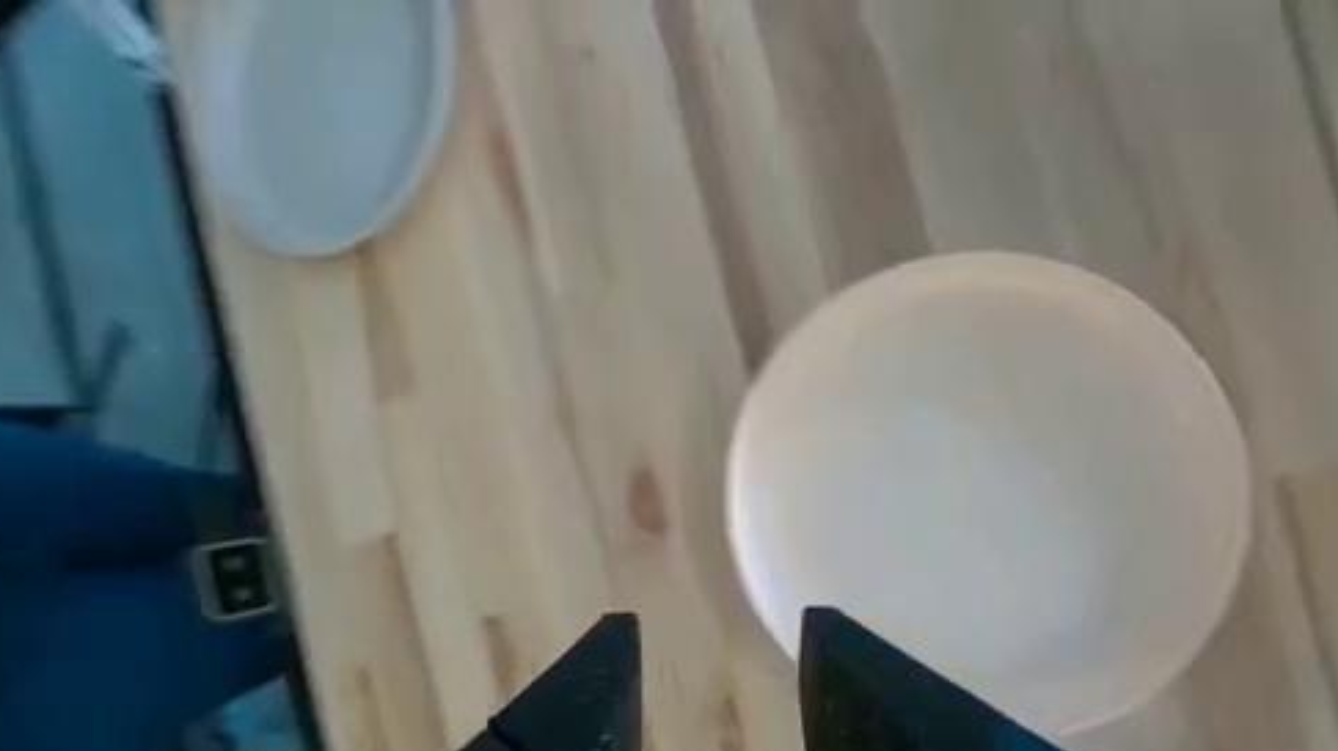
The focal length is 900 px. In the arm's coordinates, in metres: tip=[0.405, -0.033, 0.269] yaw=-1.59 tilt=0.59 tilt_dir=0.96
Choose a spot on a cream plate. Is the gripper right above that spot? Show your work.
Cream plate: pixel (992, 496)
Where the gripper would land: (1010, 521)
Gap right in the image ≈ -0.006 m
Gap up in the image ≈ 0.009 m
Image right, in the arm's axes = (cos(yaw), sin(yaw)) = (cos(-1.59), sin(-1.59)) = (-0.019, -1.000)
Image up, in the arm's axes = (-sin(yaw), cos(yaw)) = (1.000, -0.019)
Move = gap right × image right + gap up × image up = -0.006 × (-0.019, -1.000) + 0.009 × (1.000, -0.019) = (0.009, 0.006) m
New position = tip + move = (0.405, -0.033) + (0.009, 0.006) = (0.414, -0.027) m
Distance to move = √(0.009² + 0.006²) = 0.011 m
Lined up (within 0.02 m)? 0.011 < 0.02, so yes
